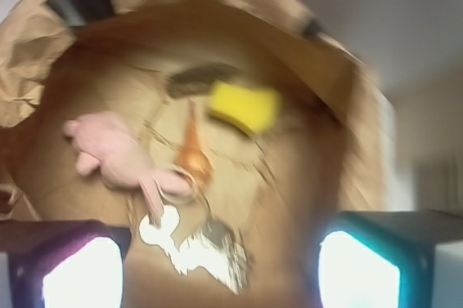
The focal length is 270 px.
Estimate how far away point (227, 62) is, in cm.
25.1
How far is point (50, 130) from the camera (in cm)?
21.5
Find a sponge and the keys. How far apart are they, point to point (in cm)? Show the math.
Sponge: pixel (244, 105), depth ≈ 23.3 cm
Keys: pixel (201, 250), depth ≈ 22.0 cm
Offset across the image ≈ 12.6 cm
Depth offset = 23.3 − 22.0 = 1.3 cm
Straight-line distance = √(offset across the image² + depth offset²) = √(12.6² + 1.3²) = 12.7 cm
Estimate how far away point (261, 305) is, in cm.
21.8
